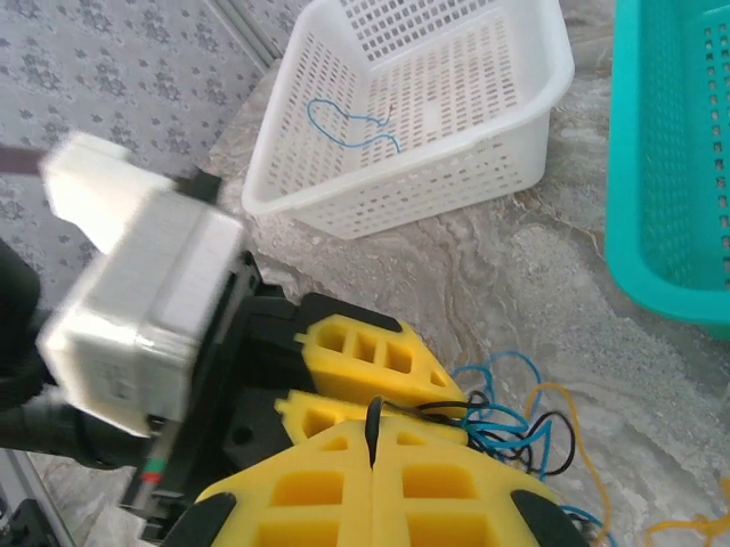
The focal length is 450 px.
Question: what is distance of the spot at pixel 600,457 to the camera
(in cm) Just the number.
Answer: 24.2

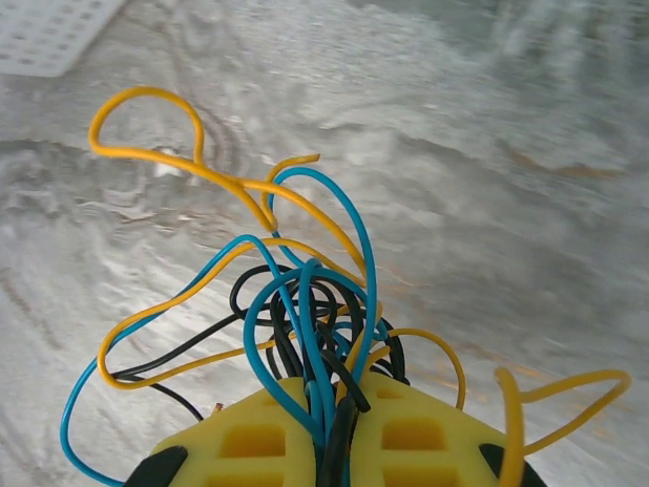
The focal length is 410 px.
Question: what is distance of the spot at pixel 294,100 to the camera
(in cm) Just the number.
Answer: 20.2

